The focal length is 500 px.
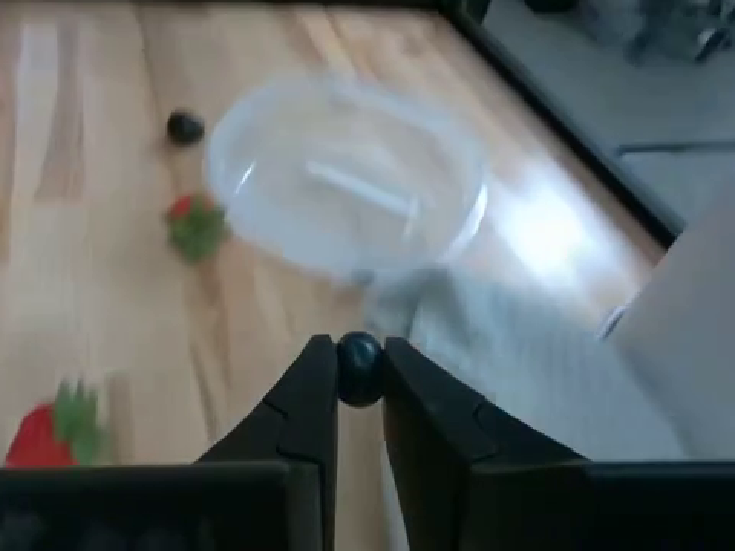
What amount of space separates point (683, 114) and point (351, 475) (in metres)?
3.079

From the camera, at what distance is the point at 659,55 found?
312.7 cm

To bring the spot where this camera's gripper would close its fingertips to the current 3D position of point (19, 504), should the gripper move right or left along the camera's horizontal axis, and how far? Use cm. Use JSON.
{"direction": "left", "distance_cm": 2.6}

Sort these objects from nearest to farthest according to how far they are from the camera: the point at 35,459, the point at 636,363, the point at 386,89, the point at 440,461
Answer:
the point at 440,461 < the point at 35,459 < the point at 636,363 < the point at 386,89

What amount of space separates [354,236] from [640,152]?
2413 millimetres

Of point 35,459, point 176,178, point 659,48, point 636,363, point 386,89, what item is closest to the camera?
point 35,459

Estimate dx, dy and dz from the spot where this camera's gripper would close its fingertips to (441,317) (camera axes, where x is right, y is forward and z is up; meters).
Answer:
(0.033, 0.125, -0.001)

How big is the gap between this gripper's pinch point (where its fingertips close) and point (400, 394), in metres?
0.022

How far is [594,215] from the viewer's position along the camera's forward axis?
1.372ft

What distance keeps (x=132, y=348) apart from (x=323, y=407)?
8.12 inches

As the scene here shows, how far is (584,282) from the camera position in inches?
14.27

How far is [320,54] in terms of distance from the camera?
48.0cm

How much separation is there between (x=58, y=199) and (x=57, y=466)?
17.5 centimetres

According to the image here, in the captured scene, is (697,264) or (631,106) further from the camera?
(631,106)

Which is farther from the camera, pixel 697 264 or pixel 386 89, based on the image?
pixel 386 89

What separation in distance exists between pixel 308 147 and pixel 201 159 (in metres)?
0.079

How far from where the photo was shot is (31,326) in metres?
0.237

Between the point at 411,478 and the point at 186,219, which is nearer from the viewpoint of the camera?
the point at 411,478

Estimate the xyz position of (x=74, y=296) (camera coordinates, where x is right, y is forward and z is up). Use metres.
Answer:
(-0.156, 0.254, -0.011)

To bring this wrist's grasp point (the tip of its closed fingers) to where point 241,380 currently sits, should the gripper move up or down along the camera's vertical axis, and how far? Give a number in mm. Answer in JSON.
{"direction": "down", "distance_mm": 35}

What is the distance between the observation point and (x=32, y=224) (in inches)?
10.84

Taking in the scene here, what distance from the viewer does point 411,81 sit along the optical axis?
1.598ft

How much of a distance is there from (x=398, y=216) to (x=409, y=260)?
0.040m

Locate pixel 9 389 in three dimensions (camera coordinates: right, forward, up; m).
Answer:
(-0.165, 0.216, -0.053)

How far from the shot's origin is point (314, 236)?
1.057 feet

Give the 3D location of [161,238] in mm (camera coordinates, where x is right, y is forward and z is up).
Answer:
(-125, 293, 23)

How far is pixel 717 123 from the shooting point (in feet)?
8.896
